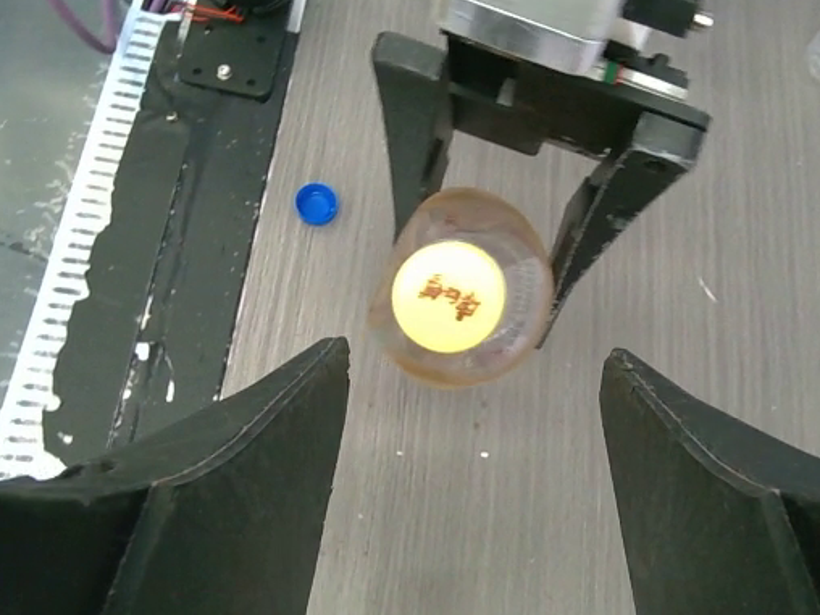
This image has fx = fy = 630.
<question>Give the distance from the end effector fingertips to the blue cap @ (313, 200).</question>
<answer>360 mm</answer>
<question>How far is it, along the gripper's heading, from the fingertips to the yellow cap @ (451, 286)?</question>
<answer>25 mm</answer>
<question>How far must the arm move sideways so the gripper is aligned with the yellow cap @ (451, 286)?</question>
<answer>left: 6 mm</answer>
